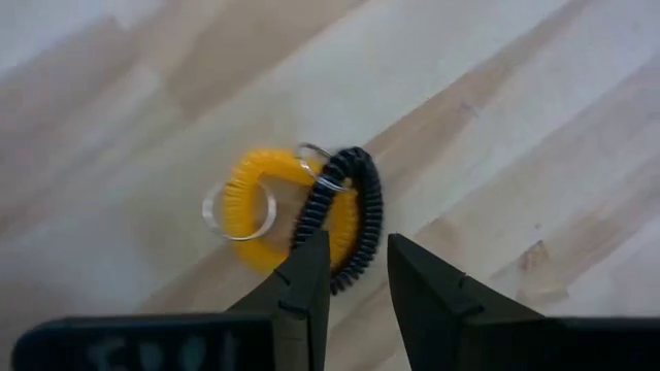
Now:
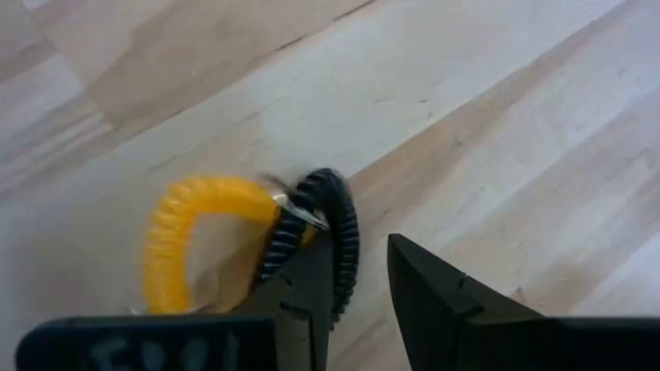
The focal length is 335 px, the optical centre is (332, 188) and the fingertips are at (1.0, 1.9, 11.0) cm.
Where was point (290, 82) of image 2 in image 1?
[316, 65]
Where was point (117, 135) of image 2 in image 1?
[186, 118]
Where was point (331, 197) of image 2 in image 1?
[358, 167]
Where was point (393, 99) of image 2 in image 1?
[402, 73]
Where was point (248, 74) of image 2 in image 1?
[283, 61]
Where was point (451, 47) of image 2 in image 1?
[451, 23]
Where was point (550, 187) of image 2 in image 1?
[562, 144]
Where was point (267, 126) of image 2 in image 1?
[301, 103]
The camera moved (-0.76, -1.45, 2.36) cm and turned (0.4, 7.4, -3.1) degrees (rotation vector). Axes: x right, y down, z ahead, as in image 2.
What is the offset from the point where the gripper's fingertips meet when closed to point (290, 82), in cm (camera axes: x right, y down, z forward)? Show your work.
In image 1: (316, 65)
Lens distortion: small
With the camera's turn undone = (316, 65) rotated by (-0.4, -7.4, 3.1) degrees = (279, 64)
Parallax in y = 64 - 82 = -18 px
Pixels from centre = 64 - 188 = -124 px
Depth = (focal length × move down - pixels from centre × move ahead) / parallax = (335 × (-1.45) - (-124) × 2.36) / (-18) = (-485.75 - (-292.64)) / (-18) = -193.11 / (-18) = 10.7 cm
Right of the camera = (x - centre x) × depth / focal length = (290 - 332) × 10.7 / 335 = -1.3 cm
Down from the camera = (y - centre y) × depth / focal length = (82 - 188) × 10.7 / 335 = -3.4 cm
From the fingertips = (right, down, depth) - fingertips = (-1.3, -3.4, 10.7) - (1.0, 1.9, 11.0) = (-2.3, -5.3, -0.3) cm
Is that point where the fingertips would close? no
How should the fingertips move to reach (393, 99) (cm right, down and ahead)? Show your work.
In image 1: (402, 73)
Lens distortion: small
With the camera's turn undone = (402, 73) rotated by (-0.4, -7.4, 3.1) degrees = (364, 81)
Parallax in x = 364 - 393 = -29 px
Pixels from centre = 364 - 332 = 32 px
Depth = (focal length × move right - pixels from centre × move ahead) / parallax = (335 × (-0.76) - 32 × 2.36) / (-29) = (-254.6 - 75.52) / (-29) = -330.12 / (-29) = 11.4 cm
Right of the camera = (x - centre x) × depth / focal length = (393 - 332) × 11.4 / 335 = 2.1 cm
Down from the camera = (y - centre y) × depth / focal length = (99 - 188) × 11.4 / 335 = -3.0 cm
From the fingertips = (right, down, depth) - fingertips = (2.1, -3.0, 11.4) - (1.0, 1.9, 11.0) = (1.1, -4.9, 0.4) cm
Is that point where the fingertips would close? no
